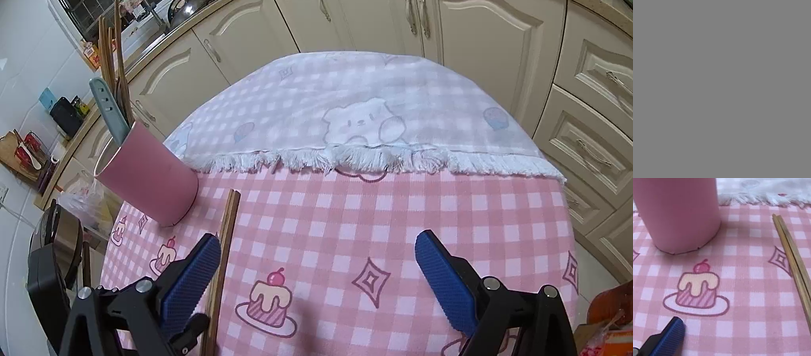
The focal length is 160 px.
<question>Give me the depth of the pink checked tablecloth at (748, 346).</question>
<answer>10.5 cm</answer>
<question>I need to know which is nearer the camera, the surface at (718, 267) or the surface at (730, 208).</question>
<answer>the surface at (718, 267)</answer>
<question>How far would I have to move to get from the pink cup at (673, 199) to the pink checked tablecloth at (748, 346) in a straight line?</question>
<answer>11.9 cm</answer>
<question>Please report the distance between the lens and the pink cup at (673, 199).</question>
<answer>11.3 cm</answer>
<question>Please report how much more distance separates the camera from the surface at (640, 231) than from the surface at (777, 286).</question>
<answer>5.8 cm</answer>
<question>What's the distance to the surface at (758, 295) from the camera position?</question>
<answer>12.6 cm</answer>
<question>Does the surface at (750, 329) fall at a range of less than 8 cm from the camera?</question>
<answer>nope</answer>
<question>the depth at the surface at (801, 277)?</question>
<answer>13.0 cm</answer>
